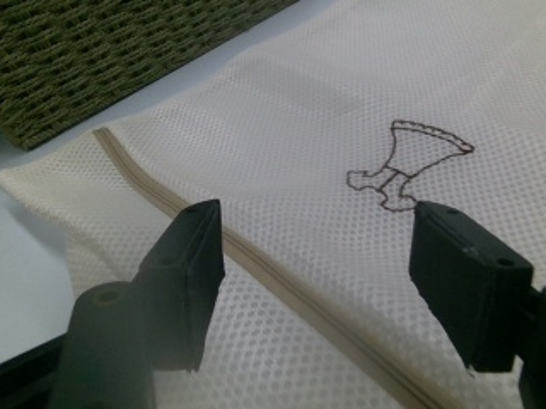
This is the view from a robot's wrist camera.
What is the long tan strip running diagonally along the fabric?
A zipper
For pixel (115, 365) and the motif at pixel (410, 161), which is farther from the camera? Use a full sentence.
From the camera's viewpoint, the farther of pixel (115, 365) and the motif at pixel (410, 161) is the motif at pixel (410, 161).
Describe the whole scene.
A white mesh cloth item with a tan strip along it and a brown stitched outline design lies on a pale surface. A dark green woven object sits at the upper left. Two black gripper fingers reach in from the bottom of the view.
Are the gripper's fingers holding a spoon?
No
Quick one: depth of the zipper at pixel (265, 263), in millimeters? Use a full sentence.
The camera is separated from the zipper at pixel (265, 263) by 182 mm.
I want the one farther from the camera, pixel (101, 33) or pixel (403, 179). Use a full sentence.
Of pixel (101, 33) and pixel (403, 179), the camera is farther from pixel (101, 33).
